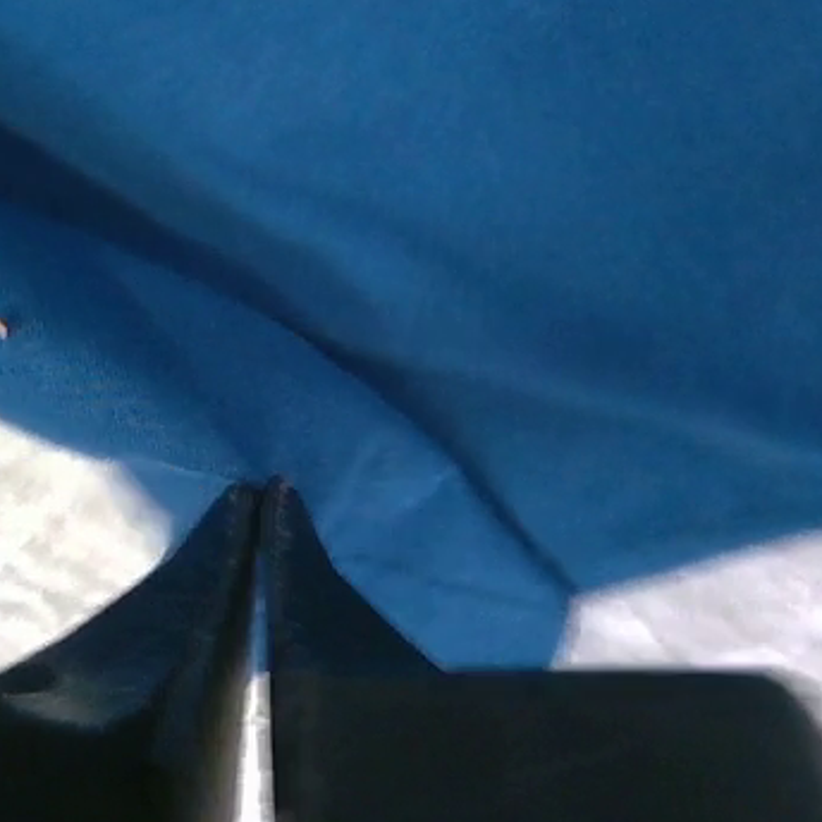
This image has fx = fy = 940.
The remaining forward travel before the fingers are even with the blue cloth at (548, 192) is 4.4cm.
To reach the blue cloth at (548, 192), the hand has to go right.
